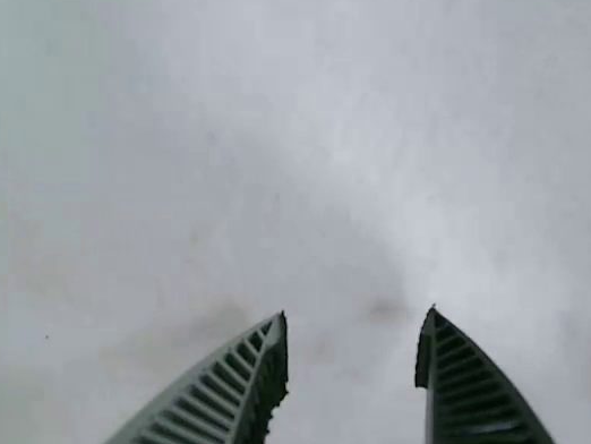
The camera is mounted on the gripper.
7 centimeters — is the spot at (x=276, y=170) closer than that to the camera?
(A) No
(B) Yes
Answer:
A
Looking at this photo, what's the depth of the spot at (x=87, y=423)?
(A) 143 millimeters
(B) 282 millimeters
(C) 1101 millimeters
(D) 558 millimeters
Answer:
A
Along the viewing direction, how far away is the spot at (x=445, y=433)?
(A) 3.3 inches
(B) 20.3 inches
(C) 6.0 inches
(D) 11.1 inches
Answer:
A
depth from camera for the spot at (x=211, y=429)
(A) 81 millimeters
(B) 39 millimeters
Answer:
A
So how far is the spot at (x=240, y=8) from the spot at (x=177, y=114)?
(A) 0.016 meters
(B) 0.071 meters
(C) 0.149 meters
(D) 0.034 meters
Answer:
D
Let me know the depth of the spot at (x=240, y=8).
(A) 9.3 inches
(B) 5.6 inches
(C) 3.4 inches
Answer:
B
